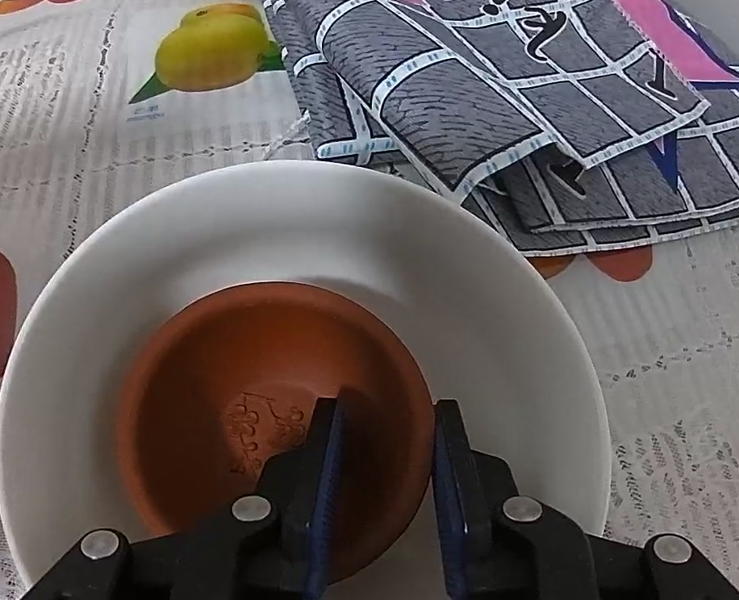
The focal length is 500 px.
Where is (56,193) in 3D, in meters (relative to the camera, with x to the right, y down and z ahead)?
(-0.123, -0.041, 0.164)

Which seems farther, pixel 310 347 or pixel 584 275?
pixel 584 275

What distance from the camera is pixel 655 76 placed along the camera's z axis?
196 mm

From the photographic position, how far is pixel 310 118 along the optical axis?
6.72 inches

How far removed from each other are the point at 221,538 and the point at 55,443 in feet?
0.14

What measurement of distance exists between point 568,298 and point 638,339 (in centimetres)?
3.2

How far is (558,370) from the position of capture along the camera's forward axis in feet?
0.33

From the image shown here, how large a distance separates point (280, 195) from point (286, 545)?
0.07m

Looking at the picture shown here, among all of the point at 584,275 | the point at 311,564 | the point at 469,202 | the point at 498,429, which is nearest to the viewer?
the point at 311,564

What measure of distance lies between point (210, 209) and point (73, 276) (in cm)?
3.4

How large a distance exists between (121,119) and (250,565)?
18.7cm

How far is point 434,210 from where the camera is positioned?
0.11 meters

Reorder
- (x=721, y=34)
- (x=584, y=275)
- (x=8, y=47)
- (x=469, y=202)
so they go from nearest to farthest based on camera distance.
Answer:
(x=469, y=202), (x=584, y=275), (x=8, y=47), (x=721, y=34)

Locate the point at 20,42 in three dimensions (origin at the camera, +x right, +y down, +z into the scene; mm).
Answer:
(-199, -143, 202)

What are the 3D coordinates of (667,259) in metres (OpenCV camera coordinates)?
(0.125, -0.017, 0.182)

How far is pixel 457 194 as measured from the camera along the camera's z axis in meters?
0.12

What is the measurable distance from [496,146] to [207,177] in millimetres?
69

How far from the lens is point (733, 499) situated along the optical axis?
5.35 inches

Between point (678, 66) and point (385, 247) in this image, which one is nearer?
point (385, 247)

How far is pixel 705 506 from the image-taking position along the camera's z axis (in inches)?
5.33

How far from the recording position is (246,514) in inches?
2.94

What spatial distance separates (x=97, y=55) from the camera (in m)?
0.20

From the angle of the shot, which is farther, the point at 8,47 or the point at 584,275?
the point at 8,47
